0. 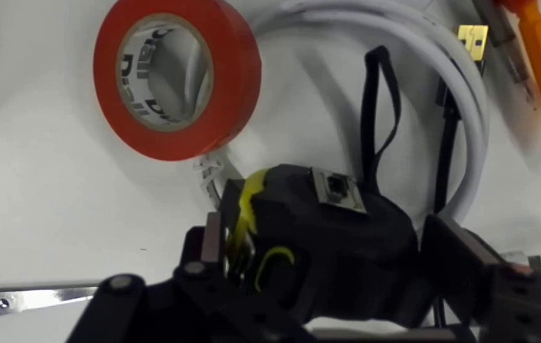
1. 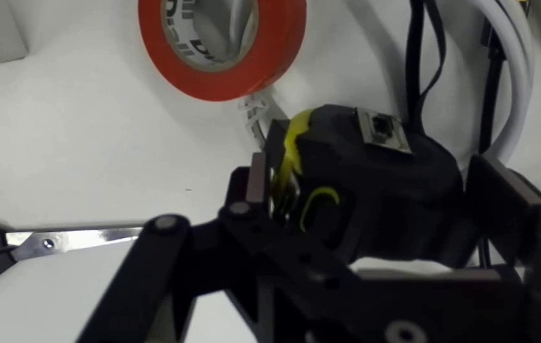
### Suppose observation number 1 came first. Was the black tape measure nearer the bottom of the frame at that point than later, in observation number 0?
no

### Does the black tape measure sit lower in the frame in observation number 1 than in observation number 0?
no

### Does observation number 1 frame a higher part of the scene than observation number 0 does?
no

